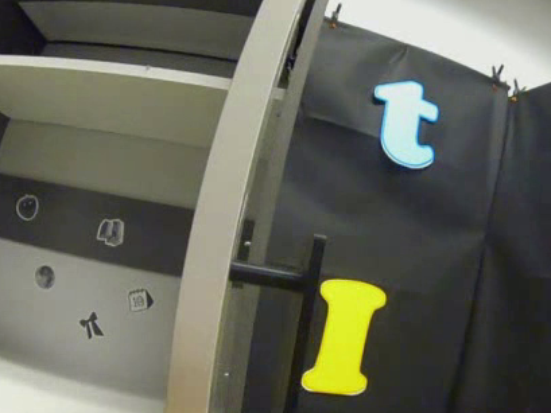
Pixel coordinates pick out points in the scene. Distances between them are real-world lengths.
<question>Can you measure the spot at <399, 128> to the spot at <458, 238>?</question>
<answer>About 363 mm.</answer>
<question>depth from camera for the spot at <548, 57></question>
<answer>Somewhere near 1319 mm.</answer>
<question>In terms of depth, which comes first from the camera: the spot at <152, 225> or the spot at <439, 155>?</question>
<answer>The spot at <152, 225> is closer to the camera.</answer>
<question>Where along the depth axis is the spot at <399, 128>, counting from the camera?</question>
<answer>The camera is 1059 mm from the spot at <399, 128>.</answer>
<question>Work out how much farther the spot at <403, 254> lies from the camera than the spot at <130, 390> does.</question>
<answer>The spot at <403, 254> is farther by 428 mm.</answer>
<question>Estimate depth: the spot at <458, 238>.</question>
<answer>I'd estimate 1035 mm.</answer>
